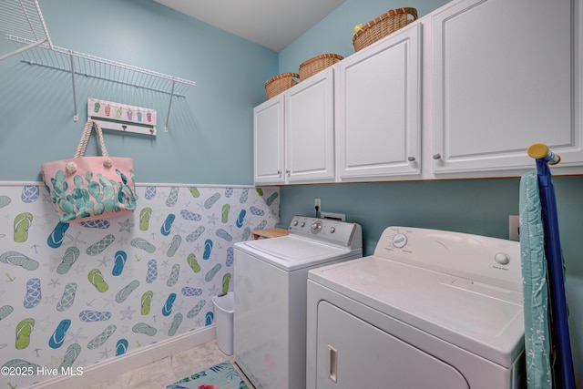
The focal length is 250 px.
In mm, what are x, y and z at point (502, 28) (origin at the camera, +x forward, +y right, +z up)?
(906, 773, 607)

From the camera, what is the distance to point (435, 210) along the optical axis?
1.39 metres

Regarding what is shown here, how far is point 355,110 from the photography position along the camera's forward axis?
1406 mm

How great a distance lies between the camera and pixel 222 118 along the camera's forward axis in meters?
2.21

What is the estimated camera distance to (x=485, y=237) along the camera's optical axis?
3.61 feet

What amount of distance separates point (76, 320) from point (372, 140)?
2.16 m

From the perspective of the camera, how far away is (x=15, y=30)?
142 centimetres

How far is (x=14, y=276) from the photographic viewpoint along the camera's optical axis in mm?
1421

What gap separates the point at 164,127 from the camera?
75.7 inches

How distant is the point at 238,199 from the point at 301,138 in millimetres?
886

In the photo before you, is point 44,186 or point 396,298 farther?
point 44,186

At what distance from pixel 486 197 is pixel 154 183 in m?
2.10

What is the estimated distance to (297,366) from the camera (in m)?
1.33

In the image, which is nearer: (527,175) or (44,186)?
(527,175)

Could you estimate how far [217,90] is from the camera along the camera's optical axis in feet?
7.16

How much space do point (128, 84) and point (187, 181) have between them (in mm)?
796

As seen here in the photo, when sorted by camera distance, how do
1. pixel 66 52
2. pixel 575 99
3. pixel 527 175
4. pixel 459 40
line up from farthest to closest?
pixel 66 52
pixel 459 40
pixel 575 99
pixel 527 175

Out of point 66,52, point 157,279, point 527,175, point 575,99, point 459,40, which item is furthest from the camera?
point 157,279

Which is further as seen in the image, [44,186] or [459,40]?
[44,186]

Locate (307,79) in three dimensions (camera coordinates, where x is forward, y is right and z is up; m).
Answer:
(1.71, 0.11, 0.79)

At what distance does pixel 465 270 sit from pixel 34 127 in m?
2.46

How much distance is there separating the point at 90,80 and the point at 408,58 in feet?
6.38

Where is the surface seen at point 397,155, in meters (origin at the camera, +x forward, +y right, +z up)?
(1.22, 0.52, 0.19)
